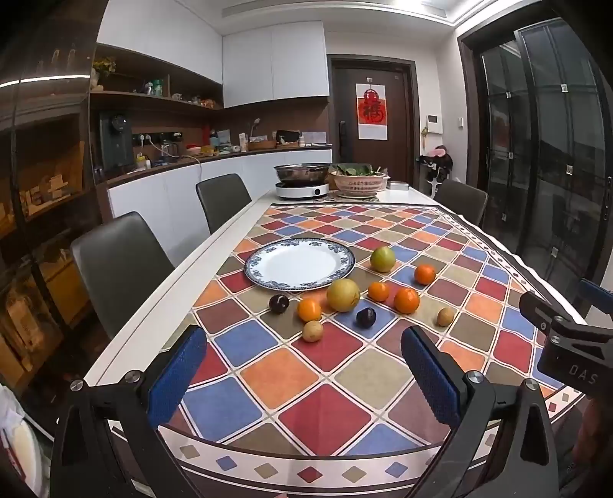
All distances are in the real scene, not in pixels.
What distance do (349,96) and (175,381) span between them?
2.79 meters

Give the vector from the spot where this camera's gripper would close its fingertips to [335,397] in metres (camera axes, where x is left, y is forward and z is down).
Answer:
(-0.033, 0.083, 0.107)

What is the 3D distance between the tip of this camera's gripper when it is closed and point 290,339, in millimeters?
179

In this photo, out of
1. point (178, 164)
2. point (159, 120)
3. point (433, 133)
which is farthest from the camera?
point (433, 133)

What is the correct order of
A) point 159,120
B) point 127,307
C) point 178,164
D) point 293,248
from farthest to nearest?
1. point 159,120
2. point 178,164
3. point 127,307
4. point 293,248

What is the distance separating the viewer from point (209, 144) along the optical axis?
85.19 inches

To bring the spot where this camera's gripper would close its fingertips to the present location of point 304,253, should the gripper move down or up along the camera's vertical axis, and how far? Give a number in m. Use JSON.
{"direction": "up", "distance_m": 0.052}

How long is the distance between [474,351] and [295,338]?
244 millimetres

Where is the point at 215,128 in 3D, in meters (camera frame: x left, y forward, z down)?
(0.958, 2.148, -1.441)

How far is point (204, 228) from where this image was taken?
146.2 centimetres

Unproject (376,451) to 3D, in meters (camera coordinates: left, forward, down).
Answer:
(-0.065, 0.153, 0.170)

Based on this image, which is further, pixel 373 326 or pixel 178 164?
pixel 178 164

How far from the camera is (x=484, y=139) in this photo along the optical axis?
1.39 m

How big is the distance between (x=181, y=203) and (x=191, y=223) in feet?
0.52

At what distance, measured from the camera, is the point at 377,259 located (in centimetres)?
41.6

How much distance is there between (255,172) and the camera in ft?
6.91

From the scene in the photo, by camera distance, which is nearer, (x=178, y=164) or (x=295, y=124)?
(x=178, y=164)

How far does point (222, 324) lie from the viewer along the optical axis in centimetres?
32.5

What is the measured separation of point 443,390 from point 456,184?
44.77 inches

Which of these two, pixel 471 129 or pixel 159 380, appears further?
pixel 471 129

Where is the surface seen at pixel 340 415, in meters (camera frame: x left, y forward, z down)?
(-0.036, 0.194, 0.152)

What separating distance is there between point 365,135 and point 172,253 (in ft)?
7.34

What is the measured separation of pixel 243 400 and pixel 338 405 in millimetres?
100

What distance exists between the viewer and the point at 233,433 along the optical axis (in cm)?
17.6

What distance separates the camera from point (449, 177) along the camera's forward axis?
1983mm

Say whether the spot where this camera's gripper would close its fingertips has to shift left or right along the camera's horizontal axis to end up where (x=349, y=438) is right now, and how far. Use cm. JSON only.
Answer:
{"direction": "right", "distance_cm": 4.2}

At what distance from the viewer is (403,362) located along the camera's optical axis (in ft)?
0.80
